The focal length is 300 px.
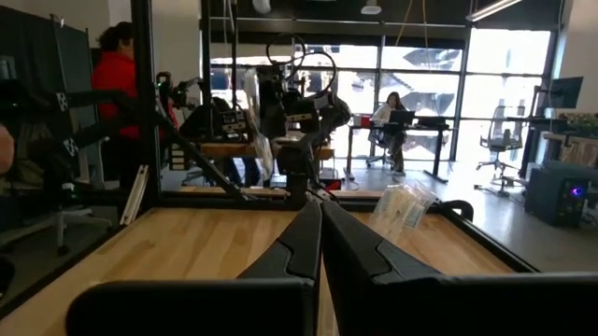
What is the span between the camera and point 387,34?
13.386ft

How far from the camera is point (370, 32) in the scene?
407.5cm

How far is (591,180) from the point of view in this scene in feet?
8.723

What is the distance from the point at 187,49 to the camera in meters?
3.463

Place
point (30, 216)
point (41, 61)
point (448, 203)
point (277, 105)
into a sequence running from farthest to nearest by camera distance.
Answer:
point (41, 61) > point (30, 216) > point (448, 203) > point (277, 105)

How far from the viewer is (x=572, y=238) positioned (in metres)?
2.494

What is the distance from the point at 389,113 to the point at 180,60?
2633mm

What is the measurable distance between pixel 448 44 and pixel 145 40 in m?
4.410

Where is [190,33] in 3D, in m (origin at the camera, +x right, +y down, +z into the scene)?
(-1.215, -1.494, 3.421)

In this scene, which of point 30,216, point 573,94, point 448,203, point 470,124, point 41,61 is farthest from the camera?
point 470,124

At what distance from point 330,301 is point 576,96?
13.853ft

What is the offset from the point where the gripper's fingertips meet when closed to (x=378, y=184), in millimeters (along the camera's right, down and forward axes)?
(940, 207, 3443)

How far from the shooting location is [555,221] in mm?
2746

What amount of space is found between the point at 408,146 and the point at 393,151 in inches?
12.48

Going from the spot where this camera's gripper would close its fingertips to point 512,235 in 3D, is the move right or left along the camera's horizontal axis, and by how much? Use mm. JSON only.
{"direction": "right", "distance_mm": 1775}

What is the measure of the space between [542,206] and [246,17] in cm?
400.4

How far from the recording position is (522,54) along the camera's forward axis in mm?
3970

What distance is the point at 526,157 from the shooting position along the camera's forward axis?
3.581 metres

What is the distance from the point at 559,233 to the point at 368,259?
3.388 metres

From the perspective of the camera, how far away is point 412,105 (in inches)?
169.83

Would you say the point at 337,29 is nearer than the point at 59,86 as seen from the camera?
No

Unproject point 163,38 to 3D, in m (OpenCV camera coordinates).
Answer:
(-1.522, -1.442, 3.443)

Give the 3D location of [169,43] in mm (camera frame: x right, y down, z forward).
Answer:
(-1461, -1391, 3452)

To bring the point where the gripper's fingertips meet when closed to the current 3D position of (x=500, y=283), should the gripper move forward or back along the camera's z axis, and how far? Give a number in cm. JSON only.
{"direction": "back", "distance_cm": 7.3}

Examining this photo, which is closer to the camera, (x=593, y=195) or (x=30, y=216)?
(x=30, y=216)

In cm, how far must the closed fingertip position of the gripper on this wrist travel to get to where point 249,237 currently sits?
51.7

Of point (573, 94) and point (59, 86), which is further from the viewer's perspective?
point (573, 94)
